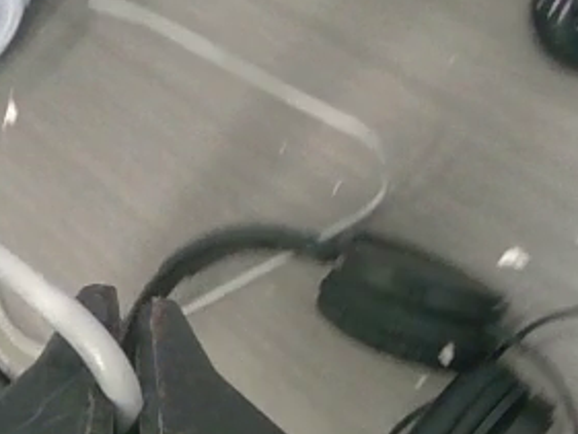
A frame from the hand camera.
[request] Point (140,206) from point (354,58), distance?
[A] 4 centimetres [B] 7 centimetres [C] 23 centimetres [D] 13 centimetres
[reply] [D]
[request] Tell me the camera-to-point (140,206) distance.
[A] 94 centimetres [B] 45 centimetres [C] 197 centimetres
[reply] [B]
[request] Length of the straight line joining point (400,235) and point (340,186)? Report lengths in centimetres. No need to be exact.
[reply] 4 centimetres
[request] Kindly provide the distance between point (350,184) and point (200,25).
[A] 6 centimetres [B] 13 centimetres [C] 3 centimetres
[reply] [B]
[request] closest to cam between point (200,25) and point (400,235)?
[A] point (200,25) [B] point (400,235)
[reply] [B]
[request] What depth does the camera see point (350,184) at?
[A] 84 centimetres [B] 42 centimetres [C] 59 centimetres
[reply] [B]
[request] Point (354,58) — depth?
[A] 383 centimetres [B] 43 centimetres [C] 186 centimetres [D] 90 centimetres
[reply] [B]
